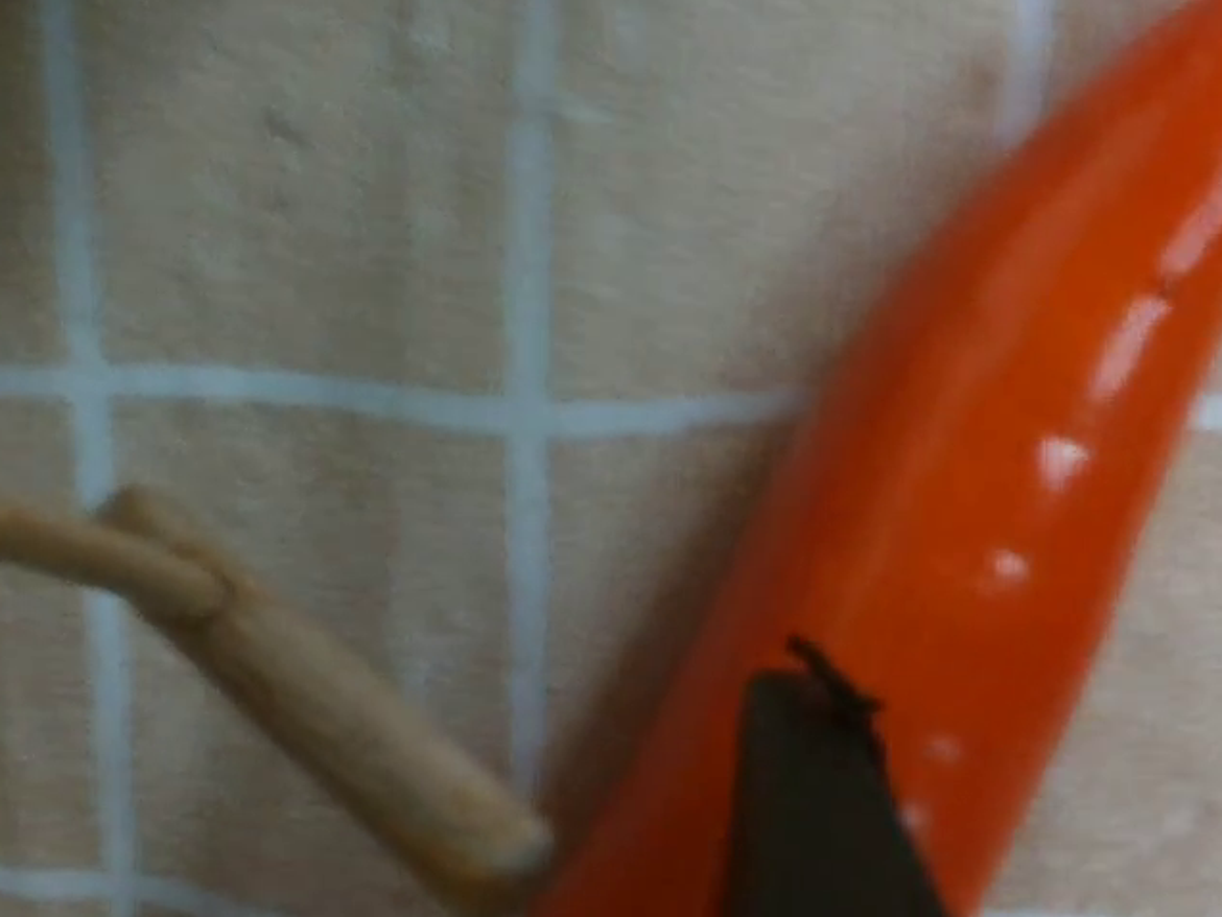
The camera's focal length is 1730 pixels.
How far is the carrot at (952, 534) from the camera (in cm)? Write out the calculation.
Actual size ≈ 2.5 cm
Edges: (794, 440), (1107, 627)
Size in the image = sqrt((1107 - 794)^2 + (627 - 440)^2) = 365 px
Distance from the camera = focal length * actual size / size in the image = 1730 * 2.5 / 365 = 11.8 cm
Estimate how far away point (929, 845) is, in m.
0.119
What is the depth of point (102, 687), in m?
0.155
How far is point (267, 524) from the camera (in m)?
0.150
